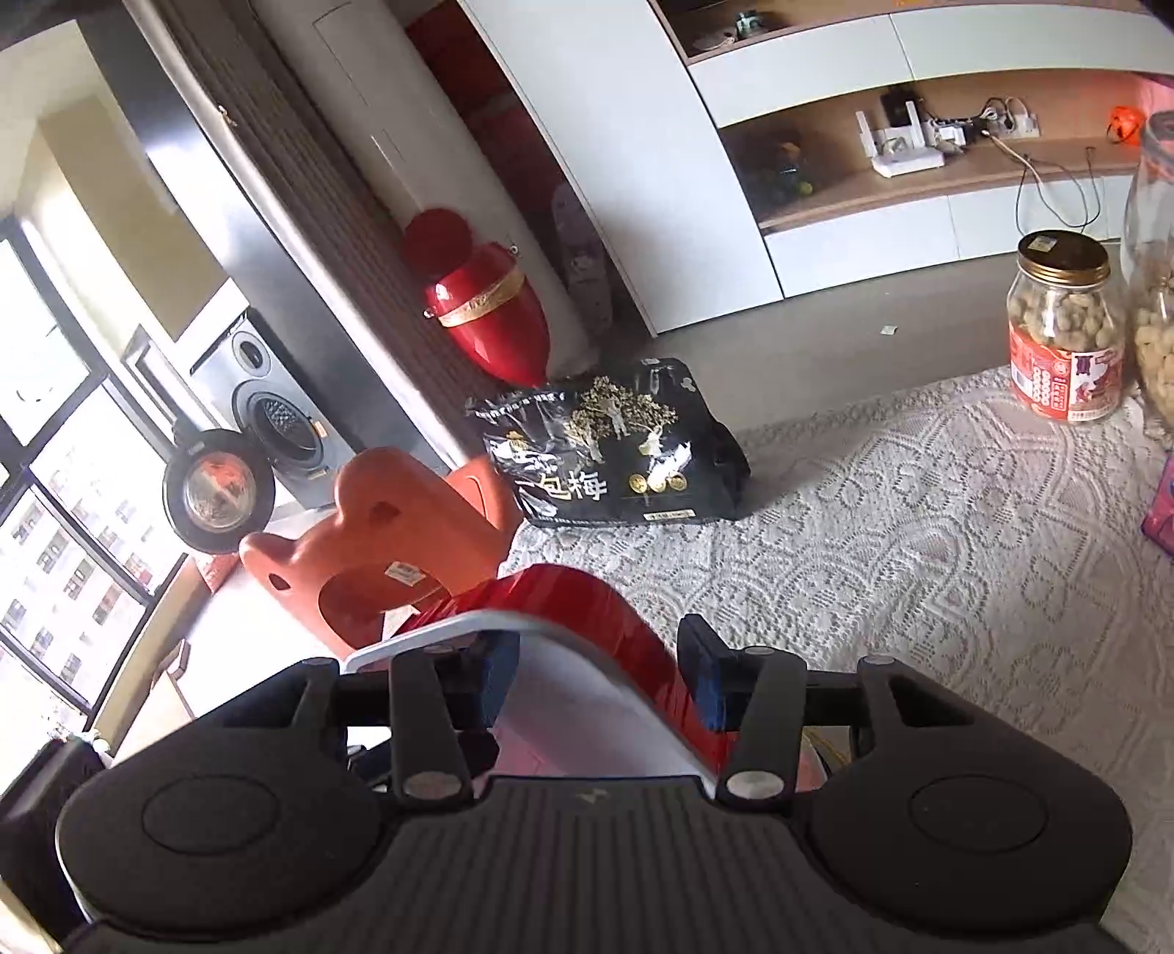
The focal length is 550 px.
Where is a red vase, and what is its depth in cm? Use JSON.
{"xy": [486, 303], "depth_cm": 131.4}
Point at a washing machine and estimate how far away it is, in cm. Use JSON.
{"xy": [242, 376], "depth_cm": 165.6}
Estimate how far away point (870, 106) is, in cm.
122.6
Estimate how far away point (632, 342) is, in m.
1.786
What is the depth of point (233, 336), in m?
1.516
